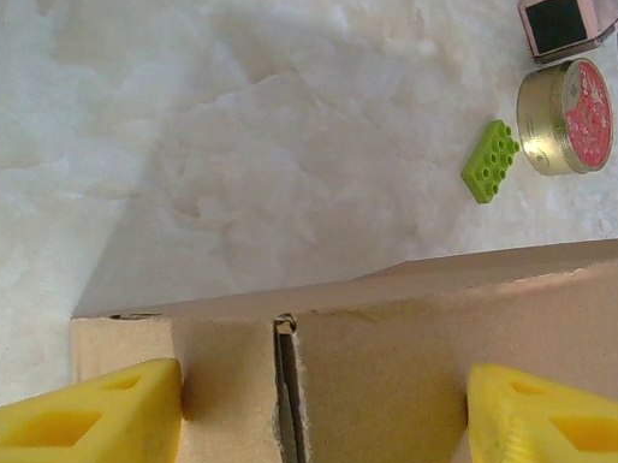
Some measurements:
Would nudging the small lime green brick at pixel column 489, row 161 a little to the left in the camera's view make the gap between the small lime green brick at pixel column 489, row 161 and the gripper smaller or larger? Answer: smaller
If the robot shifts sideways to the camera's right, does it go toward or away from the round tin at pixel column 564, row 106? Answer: toward
